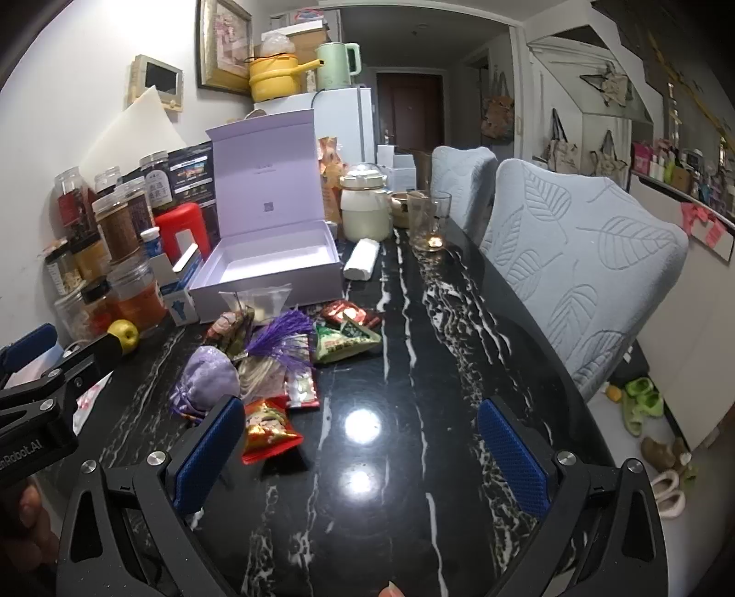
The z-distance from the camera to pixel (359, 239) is 55.8 centimetres.
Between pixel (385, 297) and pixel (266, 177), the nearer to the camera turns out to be pixel (385, 297).
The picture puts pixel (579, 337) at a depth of 30.7 centimetres.
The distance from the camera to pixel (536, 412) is 22.4 centimetres.
